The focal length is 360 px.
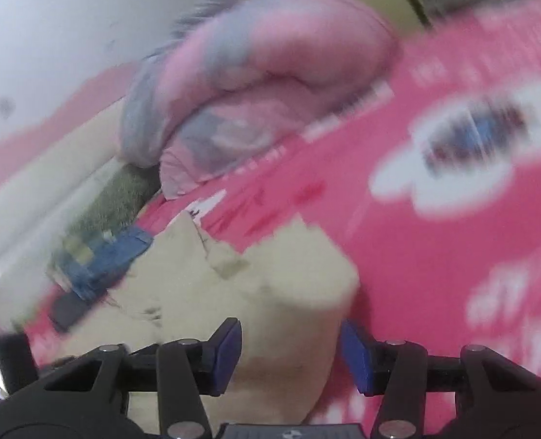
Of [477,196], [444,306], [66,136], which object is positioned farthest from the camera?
[66,136]

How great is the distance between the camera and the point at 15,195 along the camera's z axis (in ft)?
3.348

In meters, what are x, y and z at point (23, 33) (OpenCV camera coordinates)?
(-1.107, -0.841, 1.170)

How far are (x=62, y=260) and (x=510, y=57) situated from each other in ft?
3.975

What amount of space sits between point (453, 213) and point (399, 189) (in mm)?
93

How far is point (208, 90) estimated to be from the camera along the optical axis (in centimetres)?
79.6

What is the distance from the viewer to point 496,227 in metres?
0.223

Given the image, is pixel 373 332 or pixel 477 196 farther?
pixel 477 196

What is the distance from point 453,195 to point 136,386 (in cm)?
28.9

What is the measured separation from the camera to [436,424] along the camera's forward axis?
12.7 cm

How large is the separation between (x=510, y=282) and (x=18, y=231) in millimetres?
1284

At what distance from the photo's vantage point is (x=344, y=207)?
395mm

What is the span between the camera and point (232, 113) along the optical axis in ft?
2.634

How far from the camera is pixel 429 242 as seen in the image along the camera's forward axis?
10.19 inches

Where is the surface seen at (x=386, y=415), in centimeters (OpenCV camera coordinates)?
(2.2, 3.8, 6.0)

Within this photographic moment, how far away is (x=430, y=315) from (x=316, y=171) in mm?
358

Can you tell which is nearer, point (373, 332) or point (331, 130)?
point (373, 332)

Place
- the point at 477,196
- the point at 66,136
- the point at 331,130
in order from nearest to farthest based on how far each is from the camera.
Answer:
the point at 477,196 < the point at 331,130 < the point at 66,136

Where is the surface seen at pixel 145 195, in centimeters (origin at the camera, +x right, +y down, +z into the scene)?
(-39.2, -7.9, 109.1)

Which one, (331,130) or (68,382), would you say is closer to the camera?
(68,382)

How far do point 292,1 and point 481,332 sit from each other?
82.3cm

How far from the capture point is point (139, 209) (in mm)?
1062

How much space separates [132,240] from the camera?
30.32 inches
